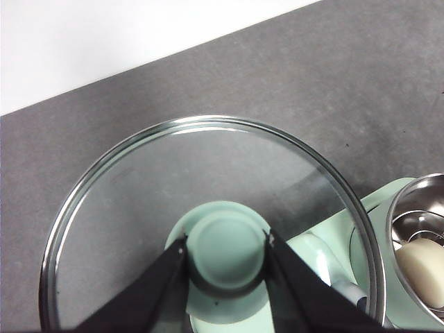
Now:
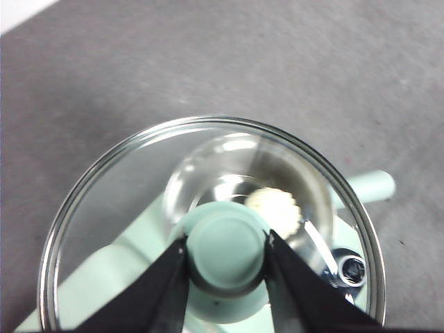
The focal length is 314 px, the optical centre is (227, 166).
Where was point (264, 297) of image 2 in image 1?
moved
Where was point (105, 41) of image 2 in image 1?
[304, 64]
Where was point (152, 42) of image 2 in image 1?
[344, 74]
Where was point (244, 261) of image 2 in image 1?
moved
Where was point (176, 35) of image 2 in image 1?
[366, 73]
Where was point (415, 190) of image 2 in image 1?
out of view
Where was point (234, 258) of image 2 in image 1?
moved
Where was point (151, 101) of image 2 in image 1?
[334, 124]
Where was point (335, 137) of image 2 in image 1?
out of view
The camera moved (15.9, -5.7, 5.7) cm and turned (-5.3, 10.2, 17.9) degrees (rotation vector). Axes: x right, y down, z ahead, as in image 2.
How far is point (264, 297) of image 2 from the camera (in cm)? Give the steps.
Match in image 1: it moved, so can't triangulate
Depth ≈ 11.3 cm
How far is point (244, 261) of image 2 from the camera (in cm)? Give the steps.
Match in image 1: it moved, so can't triangulate
Depth ≈ 10.5 cm
